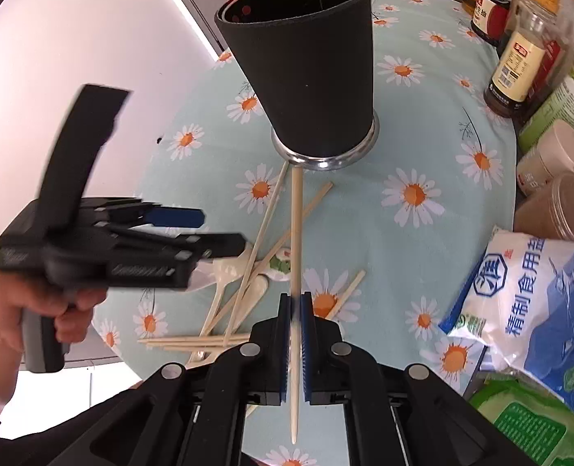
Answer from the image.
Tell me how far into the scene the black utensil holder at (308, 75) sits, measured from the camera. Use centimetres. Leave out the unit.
13.9
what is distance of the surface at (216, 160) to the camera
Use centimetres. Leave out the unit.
28.8
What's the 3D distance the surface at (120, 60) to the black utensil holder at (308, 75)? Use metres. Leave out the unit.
1.441
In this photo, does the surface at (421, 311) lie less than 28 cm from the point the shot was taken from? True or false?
True.
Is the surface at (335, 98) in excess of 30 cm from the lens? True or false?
False.
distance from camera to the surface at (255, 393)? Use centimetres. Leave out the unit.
6.3
